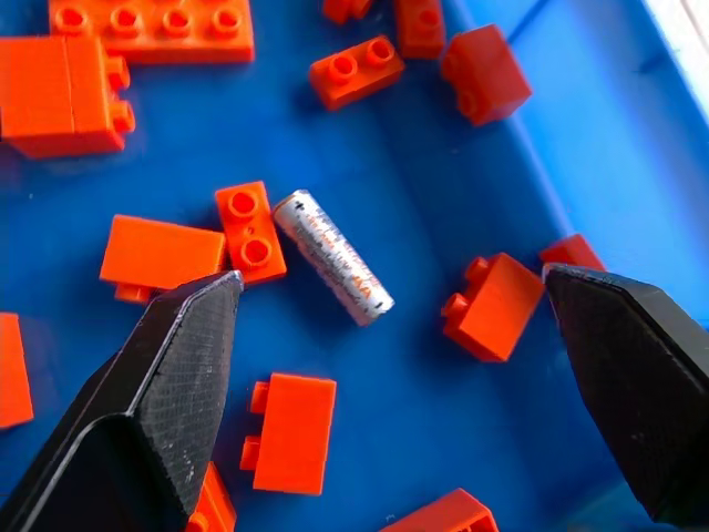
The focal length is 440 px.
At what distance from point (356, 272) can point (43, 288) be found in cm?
9.5

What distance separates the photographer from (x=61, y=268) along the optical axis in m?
0.134

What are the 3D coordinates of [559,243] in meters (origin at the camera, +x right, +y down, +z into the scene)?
(0.077, -0.008, 0.159)

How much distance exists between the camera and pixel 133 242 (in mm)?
126

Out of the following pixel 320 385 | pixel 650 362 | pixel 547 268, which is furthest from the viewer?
pixel 320 385

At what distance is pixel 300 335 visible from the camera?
0.145m

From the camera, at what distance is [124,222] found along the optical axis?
5.00 inches

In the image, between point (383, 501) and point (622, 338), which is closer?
point (622, 338)

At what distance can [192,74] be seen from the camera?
0.510 ft

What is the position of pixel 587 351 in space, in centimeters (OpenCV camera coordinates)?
(4.6, 1.7, 8.4)

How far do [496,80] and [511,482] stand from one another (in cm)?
14.2

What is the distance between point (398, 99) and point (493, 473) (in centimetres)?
14.0

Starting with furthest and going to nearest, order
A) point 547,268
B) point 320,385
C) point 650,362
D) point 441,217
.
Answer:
point 441,217 > point 320,385 > point 547,268 > point 650,362

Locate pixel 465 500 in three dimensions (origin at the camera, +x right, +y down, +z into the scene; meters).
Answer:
(0.036, 0.073, 0.135)

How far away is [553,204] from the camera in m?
0.170

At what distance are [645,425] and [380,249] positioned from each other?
10.1cm

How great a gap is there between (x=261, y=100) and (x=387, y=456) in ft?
0.430

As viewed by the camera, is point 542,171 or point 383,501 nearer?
point 383,501

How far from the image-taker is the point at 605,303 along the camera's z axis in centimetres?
7.8

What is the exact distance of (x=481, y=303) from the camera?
14.5cm

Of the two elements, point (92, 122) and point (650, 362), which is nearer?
point (650, 362)

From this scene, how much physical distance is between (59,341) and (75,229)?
35mm

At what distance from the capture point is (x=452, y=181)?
6.59 inches
